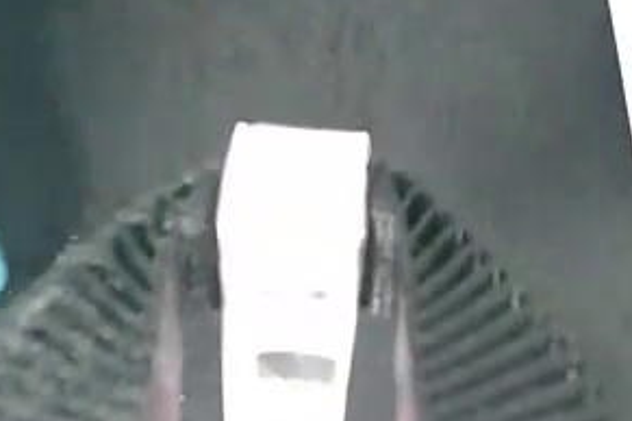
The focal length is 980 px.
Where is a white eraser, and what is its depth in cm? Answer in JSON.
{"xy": [292, 207], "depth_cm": 12.0}
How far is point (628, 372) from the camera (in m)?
0.227
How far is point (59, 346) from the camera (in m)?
0.095
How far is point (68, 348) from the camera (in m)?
0.095
